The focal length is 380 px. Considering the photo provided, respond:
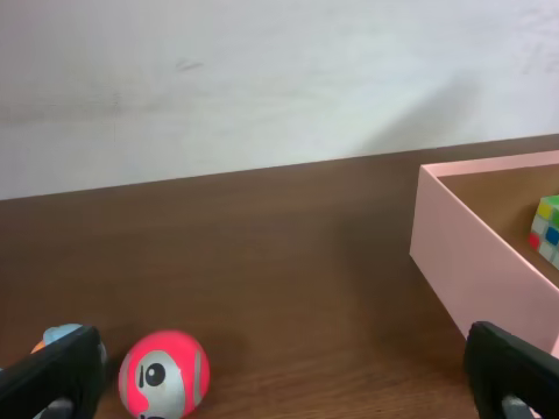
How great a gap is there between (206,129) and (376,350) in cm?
42.7

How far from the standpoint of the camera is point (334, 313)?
1.088 ft

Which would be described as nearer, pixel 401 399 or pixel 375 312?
pixel 401 399

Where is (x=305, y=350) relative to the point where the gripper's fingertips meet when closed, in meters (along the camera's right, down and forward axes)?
(0.019, 0.079, 0.204)

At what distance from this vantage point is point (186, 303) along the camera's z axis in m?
0.362

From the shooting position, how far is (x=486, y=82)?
2.013 feet

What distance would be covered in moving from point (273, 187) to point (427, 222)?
0.266m

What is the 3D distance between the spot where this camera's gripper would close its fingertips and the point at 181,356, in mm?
169

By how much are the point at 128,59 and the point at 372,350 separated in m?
0.493

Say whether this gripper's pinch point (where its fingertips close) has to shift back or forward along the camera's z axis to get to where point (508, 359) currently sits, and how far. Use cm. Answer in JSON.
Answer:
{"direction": "back", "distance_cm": 1.9}

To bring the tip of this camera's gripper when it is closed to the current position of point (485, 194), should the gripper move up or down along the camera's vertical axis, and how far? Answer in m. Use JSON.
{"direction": "up", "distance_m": 0.048}

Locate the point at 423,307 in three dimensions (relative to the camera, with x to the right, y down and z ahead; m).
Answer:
(0.126, 0.086, 0.327)

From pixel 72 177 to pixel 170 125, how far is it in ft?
0.588

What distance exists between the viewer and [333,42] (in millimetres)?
557

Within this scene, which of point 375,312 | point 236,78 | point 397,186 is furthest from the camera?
point 236,78

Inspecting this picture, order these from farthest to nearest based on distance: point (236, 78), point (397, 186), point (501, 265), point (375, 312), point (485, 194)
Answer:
point (236, 78)
point (397, 186)
point (485, 194)
point (375, 312)
point (501, 265)

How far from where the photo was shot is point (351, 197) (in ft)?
1.688

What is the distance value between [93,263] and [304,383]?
0.286 metres

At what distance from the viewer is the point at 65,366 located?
0.263 feet

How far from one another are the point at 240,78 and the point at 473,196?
14.57 inches

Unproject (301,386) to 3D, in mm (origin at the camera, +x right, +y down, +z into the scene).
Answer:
(16, 129, 272)

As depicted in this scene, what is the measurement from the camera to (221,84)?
566mm

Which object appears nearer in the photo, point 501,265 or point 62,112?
point 501,265

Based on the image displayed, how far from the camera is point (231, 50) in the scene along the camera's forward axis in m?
0.547

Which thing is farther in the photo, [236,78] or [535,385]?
[236,78]

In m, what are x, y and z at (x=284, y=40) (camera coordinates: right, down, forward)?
(0.008, -0.246, 0.549)

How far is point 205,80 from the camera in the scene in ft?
1.840
